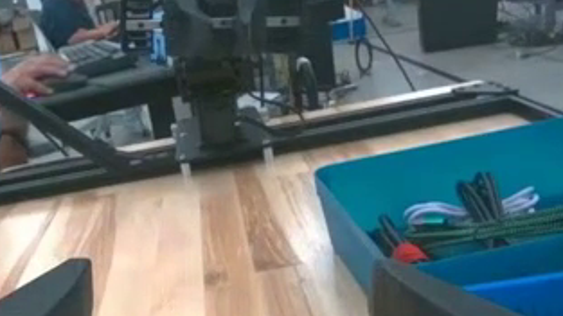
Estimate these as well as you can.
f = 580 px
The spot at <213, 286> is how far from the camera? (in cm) About 47.8 cm.
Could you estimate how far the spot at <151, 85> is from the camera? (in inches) About 45.9 in.
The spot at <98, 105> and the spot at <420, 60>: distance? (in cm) About 401.3 cm.
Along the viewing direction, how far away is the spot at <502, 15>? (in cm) About 500.1 cm.
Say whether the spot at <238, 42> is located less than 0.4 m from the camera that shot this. No.
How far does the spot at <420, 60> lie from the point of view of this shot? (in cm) About 483.2 cm.
